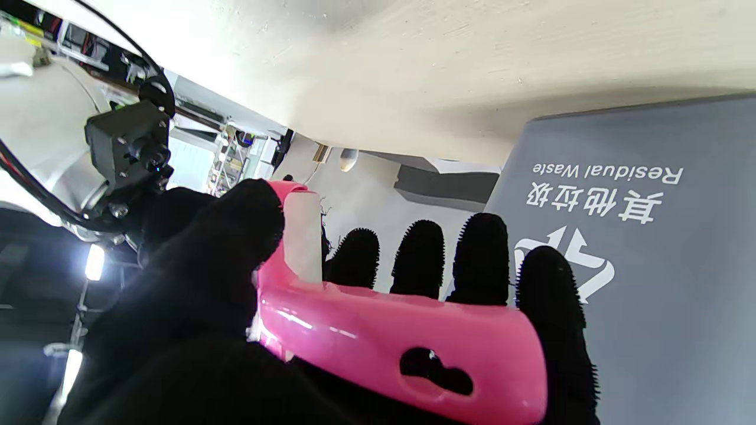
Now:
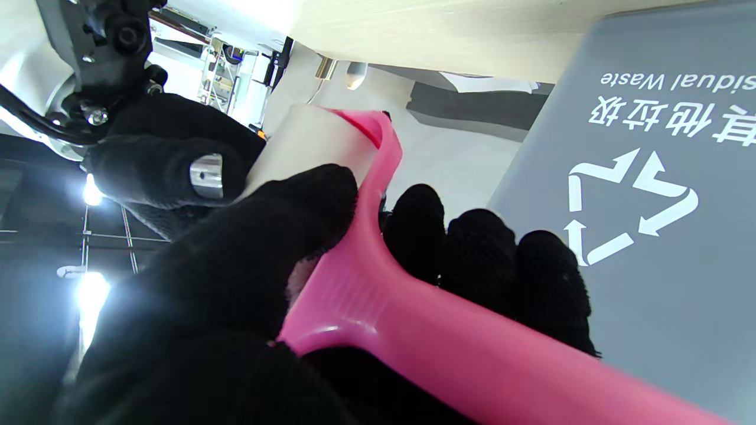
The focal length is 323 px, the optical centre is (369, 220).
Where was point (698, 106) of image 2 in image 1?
[605, 191]
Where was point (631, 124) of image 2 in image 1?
[557, 205]
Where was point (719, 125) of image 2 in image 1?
[622, 206]
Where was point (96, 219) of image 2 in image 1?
[94, 294]
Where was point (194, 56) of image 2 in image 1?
[208, 141]
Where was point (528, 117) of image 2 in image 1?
hidden
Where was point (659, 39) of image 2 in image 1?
[572, 138]
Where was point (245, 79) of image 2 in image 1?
[254, 160]
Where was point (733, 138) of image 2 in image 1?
[633, 217]
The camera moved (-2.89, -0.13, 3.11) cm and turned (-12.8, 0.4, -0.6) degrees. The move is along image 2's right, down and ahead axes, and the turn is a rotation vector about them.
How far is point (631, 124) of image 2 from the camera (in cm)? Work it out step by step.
In image 1: (557, 205)
Lens distortion: small
With the camera's turn undone = (557, 205) rotated by (12.8, -0.4, 0.6) degrees = (561, 133)
Parallax in x = 561 - 631 = -70 px
Pixels from centre = 561 - 369 = 192 px
Depth = (focal length * move right - pixels from centre * move ahead) / parallax = (323 * (-2.89) - 192 * 3.11) / (-70) = (-933.47 - 597.12) / (-70) = -1530.59 / (-70) = 21.9 cm
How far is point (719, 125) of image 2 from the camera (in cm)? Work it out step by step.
In image 1: (622, 206)
Lens distortion: too large to triangulate
Depth ≈ 17.8 cm
